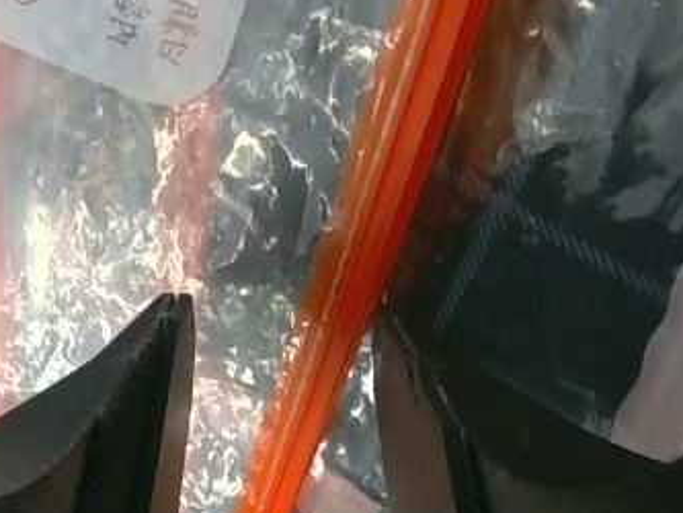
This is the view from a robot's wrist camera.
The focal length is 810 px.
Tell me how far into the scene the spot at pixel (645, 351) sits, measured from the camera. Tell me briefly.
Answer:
The distance between the lens and the spot at pixel (645, 351) is 12.9 centimetres.
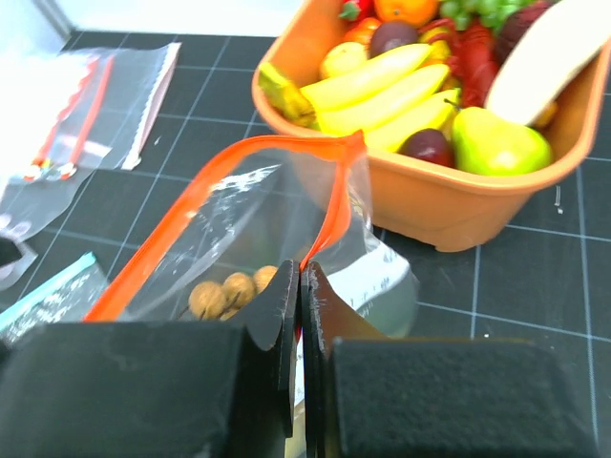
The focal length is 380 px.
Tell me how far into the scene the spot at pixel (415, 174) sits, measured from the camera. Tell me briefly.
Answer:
The distance between the lens and the spot at pixel (415, 174) is 27.2 centimetres.
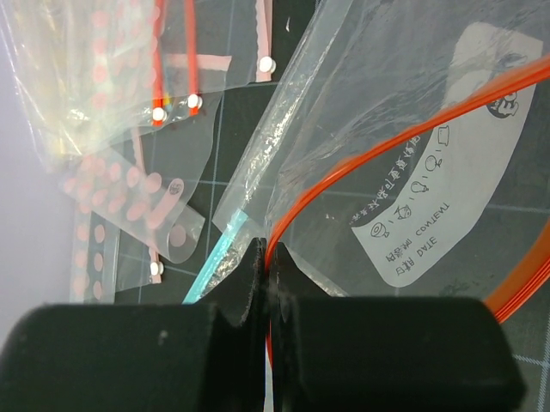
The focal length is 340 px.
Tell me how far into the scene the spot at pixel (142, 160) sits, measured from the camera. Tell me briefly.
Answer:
The distance between the lens and the spot at pixel (142, 160) is 43.3 centimetres.
